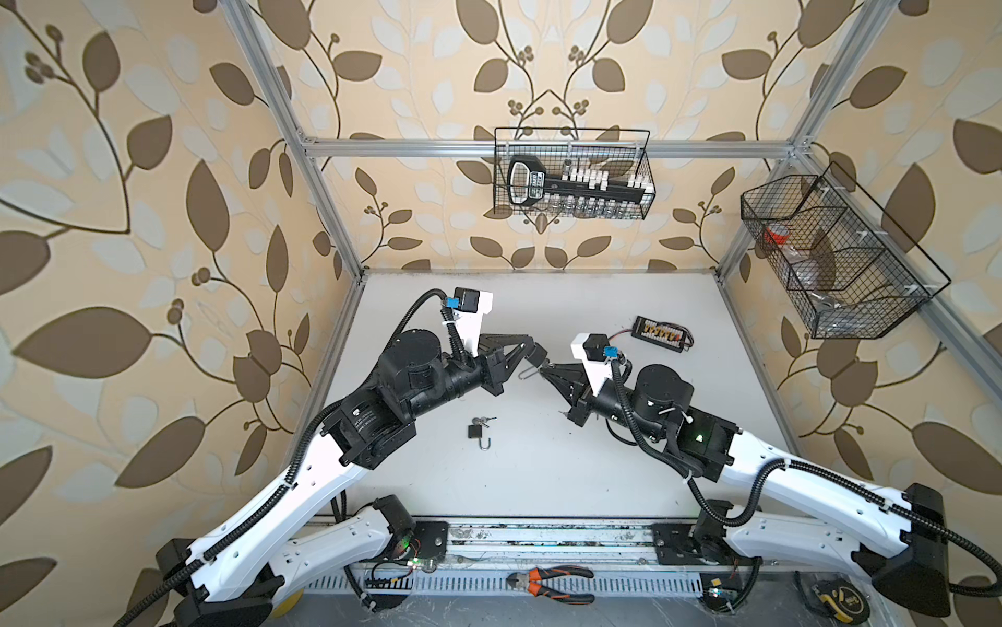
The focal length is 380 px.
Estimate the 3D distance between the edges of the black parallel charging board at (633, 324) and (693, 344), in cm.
16.8
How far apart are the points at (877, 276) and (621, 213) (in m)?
0.485
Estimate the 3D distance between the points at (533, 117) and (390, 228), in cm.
52.7
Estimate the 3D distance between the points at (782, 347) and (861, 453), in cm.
30.1
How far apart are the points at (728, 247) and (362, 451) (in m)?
1.176
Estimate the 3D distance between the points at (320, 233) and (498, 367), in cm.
82.3
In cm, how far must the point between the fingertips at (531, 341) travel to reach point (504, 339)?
5.3
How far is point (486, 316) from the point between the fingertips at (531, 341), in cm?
9.7
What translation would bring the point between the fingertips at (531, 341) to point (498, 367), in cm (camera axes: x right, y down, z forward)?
-4.6, 2.7, -8.5
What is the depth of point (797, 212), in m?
0.901
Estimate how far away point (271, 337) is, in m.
0.866
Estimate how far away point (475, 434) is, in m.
0.890
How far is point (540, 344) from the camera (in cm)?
60.5
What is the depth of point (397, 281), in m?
1.225
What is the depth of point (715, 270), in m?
1.253
